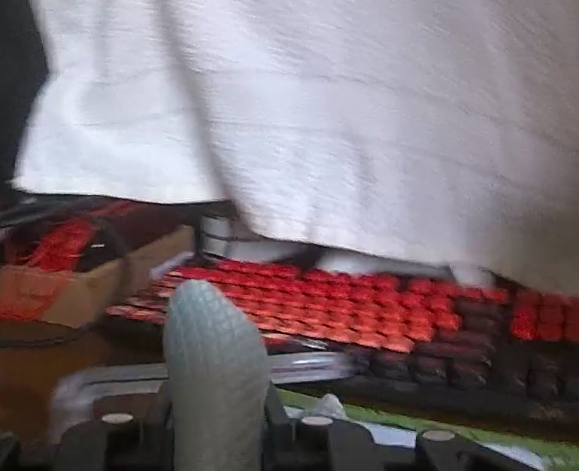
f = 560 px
1. From the viewpoint of this shot, is the spot at pixel (107, 58) under 10 in away?
no
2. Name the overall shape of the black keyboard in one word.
Rectangular
3. Quick sanity check: the spot at pixel (371, 457) more than 2 in out from the camera?
yes
4. I'd like to know how much farther the spot at pixel (225, 119) is than the cloth at (216, 358) from where the camera is. Give it in inches.
12.5 in
5. I wonder if the spot at pixel (191, 139) is further away from the camera than the spot at pixel (518, 265).
yes
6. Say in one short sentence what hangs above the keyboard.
A white cloth hangs above the keyboard.
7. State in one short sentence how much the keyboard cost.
The photo can't tell how much the keyboard cost.
